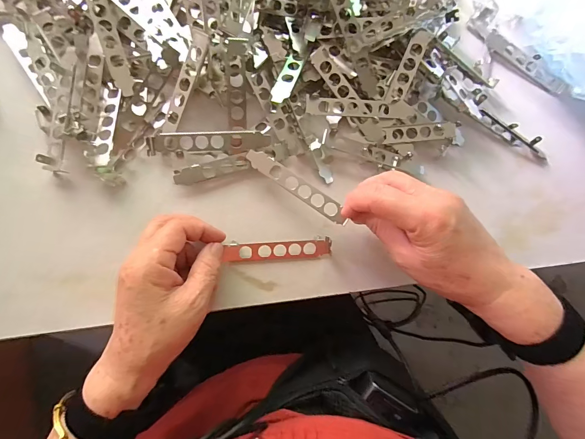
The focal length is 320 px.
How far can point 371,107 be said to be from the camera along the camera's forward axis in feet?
1.141

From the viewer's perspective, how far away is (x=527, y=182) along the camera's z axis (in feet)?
1.268

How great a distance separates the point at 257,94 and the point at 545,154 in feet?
1.167

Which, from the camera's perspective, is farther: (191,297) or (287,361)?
(287,361)

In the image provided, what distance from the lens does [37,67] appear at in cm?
31.9

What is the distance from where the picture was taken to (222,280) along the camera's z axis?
31.9 centimetres

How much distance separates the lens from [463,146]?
1.256ft

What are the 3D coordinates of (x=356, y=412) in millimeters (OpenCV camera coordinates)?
(62, 187, 314)

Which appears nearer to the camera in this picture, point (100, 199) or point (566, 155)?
point (100, 199)

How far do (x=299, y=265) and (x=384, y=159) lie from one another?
0.149 metres

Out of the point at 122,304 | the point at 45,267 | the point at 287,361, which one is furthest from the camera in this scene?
the point at 287,361

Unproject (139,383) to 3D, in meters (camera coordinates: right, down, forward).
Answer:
(-0.116, 0.125, 0.245)

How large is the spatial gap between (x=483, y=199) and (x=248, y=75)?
0.972ft

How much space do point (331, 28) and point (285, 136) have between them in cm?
12.1

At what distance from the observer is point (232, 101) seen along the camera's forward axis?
320 mm

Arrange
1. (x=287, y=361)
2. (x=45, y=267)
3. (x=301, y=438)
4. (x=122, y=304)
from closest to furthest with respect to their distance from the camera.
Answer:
(x=122, y=304) < (x=301, y=438) < (x=45, y=267) < (x=287, y=361)

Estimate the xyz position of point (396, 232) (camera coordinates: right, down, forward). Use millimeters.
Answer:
(90, 12, 280)

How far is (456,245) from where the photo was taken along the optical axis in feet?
0.804

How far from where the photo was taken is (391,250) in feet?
0.921

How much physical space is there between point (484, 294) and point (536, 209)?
0.695 feet

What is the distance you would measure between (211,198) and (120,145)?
0.342 ft

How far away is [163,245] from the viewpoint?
10.26 inches

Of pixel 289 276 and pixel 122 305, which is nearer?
pixel 122 305
